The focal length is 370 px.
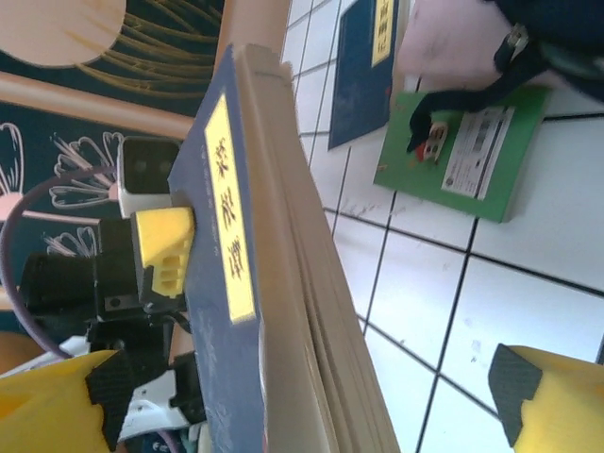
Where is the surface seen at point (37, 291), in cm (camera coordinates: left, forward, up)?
(20.4, 28.5, -4.7)

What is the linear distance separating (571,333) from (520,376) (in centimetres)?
17.7

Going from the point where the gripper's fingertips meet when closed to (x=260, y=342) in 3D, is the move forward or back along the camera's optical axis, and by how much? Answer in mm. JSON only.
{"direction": "forward", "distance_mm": 31}

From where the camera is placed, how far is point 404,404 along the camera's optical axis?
327 millimetres

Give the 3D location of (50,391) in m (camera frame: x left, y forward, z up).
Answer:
(0.047, 0.069, -0.030)

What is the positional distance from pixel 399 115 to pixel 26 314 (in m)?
0.354

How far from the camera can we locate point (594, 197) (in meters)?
0.213

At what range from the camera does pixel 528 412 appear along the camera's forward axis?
78 millimetres

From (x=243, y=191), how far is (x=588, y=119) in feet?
0.710

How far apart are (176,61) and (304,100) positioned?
10.77 inches

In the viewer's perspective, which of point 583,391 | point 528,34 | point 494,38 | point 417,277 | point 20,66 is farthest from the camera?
point 20,66

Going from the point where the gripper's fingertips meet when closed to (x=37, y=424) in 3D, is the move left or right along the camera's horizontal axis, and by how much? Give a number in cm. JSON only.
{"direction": "left", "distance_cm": 4.7}

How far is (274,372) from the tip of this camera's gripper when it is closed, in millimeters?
29

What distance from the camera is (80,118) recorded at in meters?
0.636

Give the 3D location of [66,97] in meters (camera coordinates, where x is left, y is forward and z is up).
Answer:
(0.397, 0.622, 0.224)

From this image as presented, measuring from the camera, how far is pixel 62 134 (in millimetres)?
629

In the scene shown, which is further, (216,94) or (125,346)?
(125,346)

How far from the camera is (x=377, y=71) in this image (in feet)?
1.301

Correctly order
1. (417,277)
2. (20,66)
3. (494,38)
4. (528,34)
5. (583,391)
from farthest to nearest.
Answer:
1. (20,66)
2. (417,277)
3. (494,38)
4. (528,34)
5. (583,391)

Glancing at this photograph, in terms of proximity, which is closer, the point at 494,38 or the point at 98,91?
the point at 494,38

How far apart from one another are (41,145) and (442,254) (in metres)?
0.656

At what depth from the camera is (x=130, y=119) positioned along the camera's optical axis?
66.6 centimetres

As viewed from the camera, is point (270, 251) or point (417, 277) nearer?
point (270, 251)

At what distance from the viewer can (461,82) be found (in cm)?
27.5

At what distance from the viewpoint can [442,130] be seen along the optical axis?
11.90 inches

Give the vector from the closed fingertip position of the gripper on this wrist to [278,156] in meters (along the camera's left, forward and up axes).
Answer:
(0.011, 0.045, 0.062)

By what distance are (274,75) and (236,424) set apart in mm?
148
